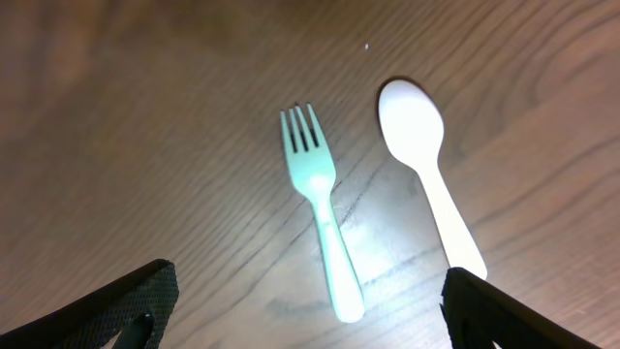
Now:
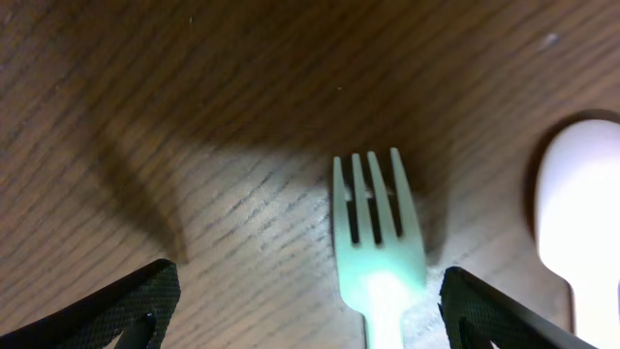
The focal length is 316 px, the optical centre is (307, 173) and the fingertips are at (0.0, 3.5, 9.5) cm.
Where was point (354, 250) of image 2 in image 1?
[295, 156]
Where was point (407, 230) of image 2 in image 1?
[320, 143]
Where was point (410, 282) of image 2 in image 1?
[328, 171]
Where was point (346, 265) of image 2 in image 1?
[292, 165]
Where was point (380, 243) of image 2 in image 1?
[307, 150]
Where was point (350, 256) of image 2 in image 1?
[293, 159]
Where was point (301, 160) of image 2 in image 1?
[264, 116]
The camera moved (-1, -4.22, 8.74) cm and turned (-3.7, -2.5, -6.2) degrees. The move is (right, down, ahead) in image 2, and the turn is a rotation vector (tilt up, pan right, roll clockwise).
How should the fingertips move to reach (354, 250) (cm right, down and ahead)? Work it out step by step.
In image 1: (295, 156)
Lens distortion: small
Corrected for the turn = (295, 156) rotated by (3.7, 2.5, 6.2) degrees = (312, 135)
Shift in y = 135 - 250 = -115 px
Pixels from centre = 135 - 173 = -38 px
Depth = (focal length × move down - pixels from centre × move ahead) / shift = (316 × (-4.22) - (-38) × 8.74) / (-115) = (-1333.52 - (-332.12)) / (-115) = -1001.4 / (-115) = 8.7 cm
Right of the camera = (x - centre x) × depth / focal length = (354 - 307) × 8.7 / 316 = 1.3 cm
Down from the camera = (y - centre y) × depth / focal length = (250 - 173) × 8.7 / 316 = 2.1 cm
From the fingertips = (right, down, depth) - fingertips = (1.3, 2.1, 8.7) - (0.0, 3.5, 9.5) = (1.3, -1.4, -0.8) cm
Between the fingers? maybe
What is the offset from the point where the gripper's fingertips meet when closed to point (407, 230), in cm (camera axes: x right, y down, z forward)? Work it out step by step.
In image 1: (320, 143)
Lens distortion: small
Corrected for the turn = (320, 143) rotated by (3.7, 2.5, 6.2) degrees = (338, 125)
Shift in y = 125 - 230 = -105 px
Pixels from centre = 125 - 173 = -48 px
Depth = (focal length × move down - pixels from centre × move ahead) / shift = (316 × (-4.22) - (-48) × 8.74) / (-105) = (-1333.52 - (-419.52)) / (-105) = -914 / (-105) = 8.7 cm
Right of the camera = (x - centre x) × depth / focal length = (407 - 307) × 8.7 / 316 = 2.8 cm
Down from the camera = (y - centre y) × depth / focal length = (230 - 173) × 8.7 / 316 = 1.6 cm
From the fingertips = (right, down, depth) - fingertips = (2.8, 1.6, 8.7) - (0.0, 3.5, 9.5) = (2.8, -1.9, -0.8) cm
Between the fingers? no
